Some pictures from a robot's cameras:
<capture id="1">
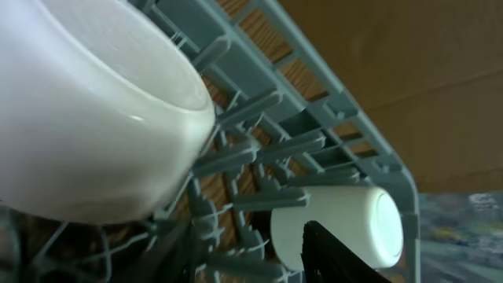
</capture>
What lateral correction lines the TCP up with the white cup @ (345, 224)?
Looks like 2.8 in to the right.
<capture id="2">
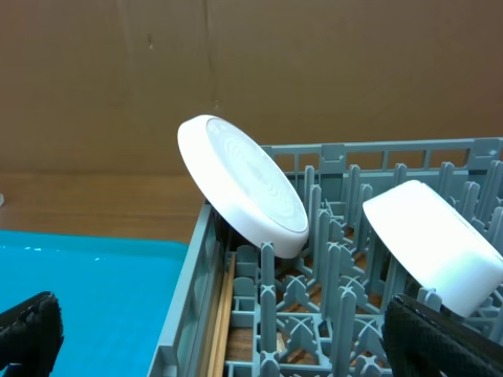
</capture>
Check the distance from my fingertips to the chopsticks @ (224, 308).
That's about 8.6 in.
